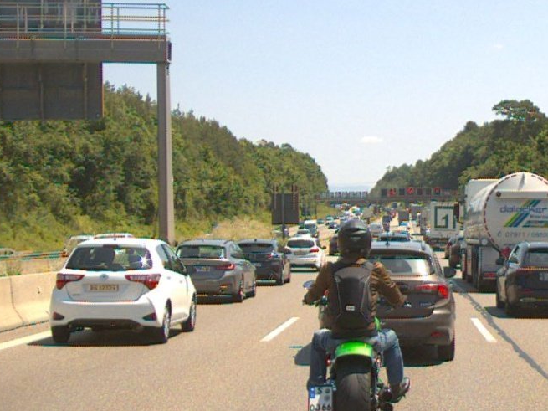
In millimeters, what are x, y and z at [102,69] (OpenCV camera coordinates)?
(-5625, -4292, 46090)

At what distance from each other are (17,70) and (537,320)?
25.4m

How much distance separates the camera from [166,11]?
4555cm

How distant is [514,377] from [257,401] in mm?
3505

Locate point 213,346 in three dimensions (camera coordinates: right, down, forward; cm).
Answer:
(-85, 194, 1957)

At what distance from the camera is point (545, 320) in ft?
84.2

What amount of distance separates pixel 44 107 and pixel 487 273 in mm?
16469

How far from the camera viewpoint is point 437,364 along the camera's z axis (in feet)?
55.3

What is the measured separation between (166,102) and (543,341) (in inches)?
1029

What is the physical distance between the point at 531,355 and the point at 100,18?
29.6m

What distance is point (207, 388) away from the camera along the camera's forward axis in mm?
14249

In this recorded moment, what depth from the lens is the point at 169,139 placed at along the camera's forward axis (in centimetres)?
4478

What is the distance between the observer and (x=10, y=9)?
46.0m

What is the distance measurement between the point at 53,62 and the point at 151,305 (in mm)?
26575

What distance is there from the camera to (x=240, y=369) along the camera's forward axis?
53.2ft

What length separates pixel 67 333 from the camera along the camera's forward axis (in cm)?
1993

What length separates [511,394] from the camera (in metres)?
13.5

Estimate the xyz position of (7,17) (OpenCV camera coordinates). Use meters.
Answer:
(-8.73, -5.89, 46.37)
